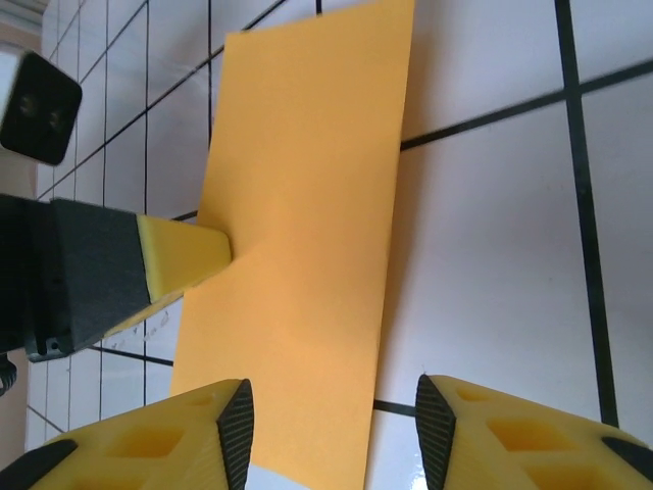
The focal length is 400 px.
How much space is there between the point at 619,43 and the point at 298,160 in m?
0.117

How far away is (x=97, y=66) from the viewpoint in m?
0.430

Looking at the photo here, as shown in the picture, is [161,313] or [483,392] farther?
[161,313]

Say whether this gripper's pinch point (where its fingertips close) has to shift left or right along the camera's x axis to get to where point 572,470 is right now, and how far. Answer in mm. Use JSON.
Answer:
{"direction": "right", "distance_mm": 33}

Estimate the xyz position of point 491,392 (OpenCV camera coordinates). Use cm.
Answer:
(3.2, 2.8, 7.8)

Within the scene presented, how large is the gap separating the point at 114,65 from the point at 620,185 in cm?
43.5

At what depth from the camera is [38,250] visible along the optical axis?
0.158 meters

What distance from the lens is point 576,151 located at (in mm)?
115

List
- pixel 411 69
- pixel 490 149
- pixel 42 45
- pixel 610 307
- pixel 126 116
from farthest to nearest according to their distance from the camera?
pixel 42 45
pixel 126 116
pixel 411 69
pixel 490 149
pixel 610 307

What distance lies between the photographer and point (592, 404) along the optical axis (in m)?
0.110

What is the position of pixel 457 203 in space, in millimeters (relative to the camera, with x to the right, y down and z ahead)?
(46, -16, 140)

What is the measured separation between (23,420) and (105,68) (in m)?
0.522

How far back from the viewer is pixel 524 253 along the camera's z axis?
12.4 cm

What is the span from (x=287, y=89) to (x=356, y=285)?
97 mm

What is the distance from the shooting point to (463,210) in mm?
138

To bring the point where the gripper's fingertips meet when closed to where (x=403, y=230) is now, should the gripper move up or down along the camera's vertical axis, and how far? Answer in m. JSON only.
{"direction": "up", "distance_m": 0.042}

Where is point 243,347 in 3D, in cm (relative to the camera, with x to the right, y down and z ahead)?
(-3.9, 4.7, 19.1)

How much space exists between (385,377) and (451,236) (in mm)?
60

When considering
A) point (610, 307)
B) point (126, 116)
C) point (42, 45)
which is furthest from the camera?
point (42, 45)

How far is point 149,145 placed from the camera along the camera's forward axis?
0.322 metres

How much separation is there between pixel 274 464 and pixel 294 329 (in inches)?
2.53

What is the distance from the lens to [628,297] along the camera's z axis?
10.6cm

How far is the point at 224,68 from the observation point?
214mm

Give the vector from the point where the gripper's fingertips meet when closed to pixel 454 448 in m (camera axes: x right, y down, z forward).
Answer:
(0.020, 0.000, -0.025)

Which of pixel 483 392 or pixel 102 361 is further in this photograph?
pixel 102 361

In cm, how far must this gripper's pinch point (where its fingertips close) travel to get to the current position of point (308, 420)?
8.8

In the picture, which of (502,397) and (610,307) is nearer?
(502,397)
